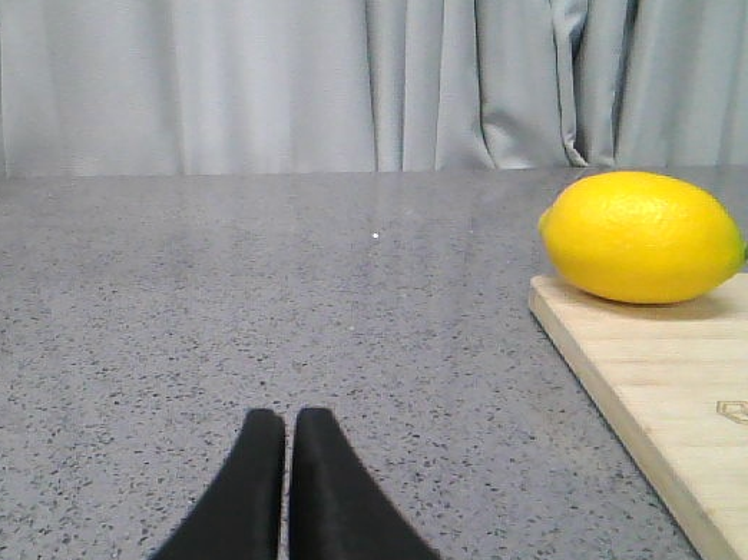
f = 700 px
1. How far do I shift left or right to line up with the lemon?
16.2 centimetres right
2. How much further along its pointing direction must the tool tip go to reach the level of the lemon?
about 20.4 centimetres
